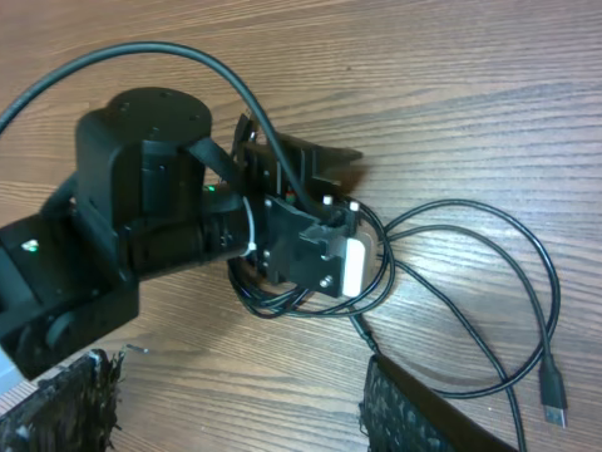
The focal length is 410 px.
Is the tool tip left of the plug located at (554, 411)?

Yep

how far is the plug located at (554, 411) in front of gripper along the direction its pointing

About 0.142 m

